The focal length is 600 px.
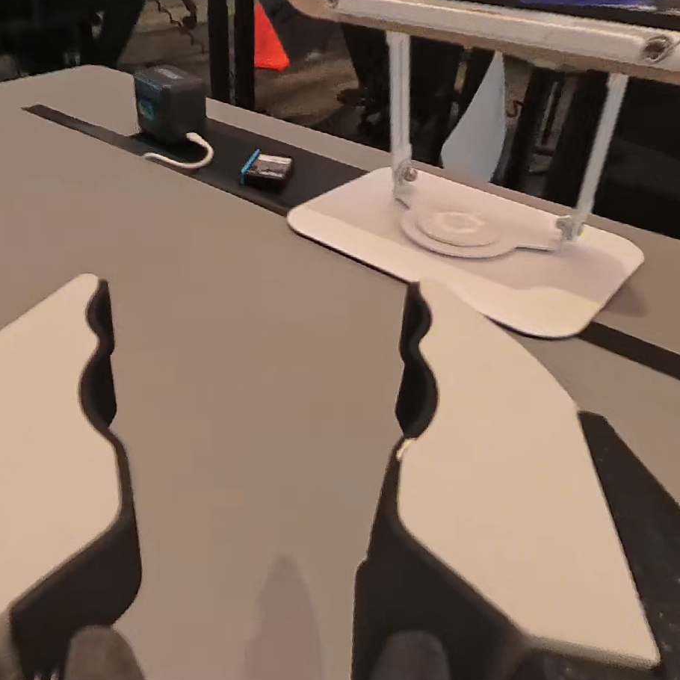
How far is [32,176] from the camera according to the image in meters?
0.498

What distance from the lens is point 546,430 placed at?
0.091m

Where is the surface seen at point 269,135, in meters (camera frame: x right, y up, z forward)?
(-0.079, 0.216, 0.619)

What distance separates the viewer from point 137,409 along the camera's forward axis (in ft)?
0.967

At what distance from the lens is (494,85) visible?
162.8cm

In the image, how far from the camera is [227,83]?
267.8 cm

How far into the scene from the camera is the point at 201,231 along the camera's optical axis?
0.447 m

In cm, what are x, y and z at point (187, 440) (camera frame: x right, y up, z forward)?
(-7.5, -4.7, 28.3)

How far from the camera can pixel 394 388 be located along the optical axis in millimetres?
328

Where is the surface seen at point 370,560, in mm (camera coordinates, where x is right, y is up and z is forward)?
(9, -86, 243)

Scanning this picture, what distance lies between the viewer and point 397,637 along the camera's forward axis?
6.2 centimetres

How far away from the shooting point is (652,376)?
359mm
